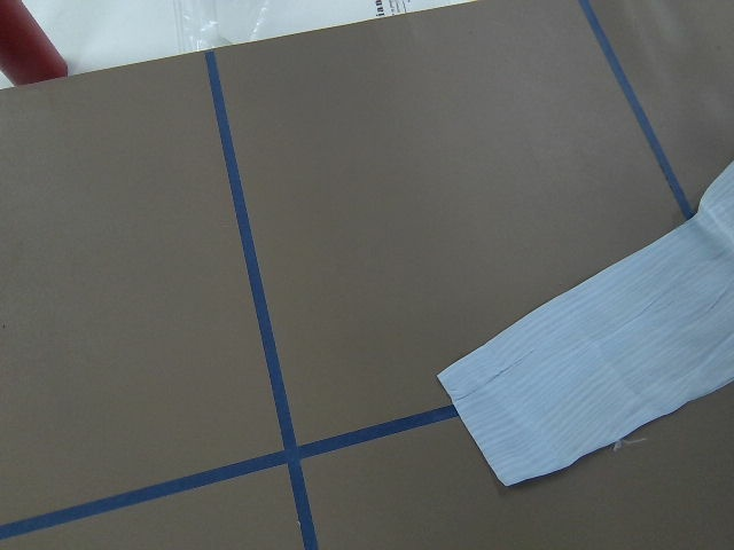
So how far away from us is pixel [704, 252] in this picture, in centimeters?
I'd say 48.4 centimeters.
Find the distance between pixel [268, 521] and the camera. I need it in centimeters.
Depth: 40.4 centimeters.
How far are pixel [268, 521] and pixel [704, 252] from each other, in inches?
About 17.4 inches.
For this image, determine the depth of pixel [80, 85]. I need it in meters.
It's roughly 0.518 meters from the lens.
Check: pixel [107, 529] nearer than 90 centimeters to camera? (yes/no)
Yes
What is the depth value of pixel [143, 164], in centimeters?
49.3 centimeters, roughly.
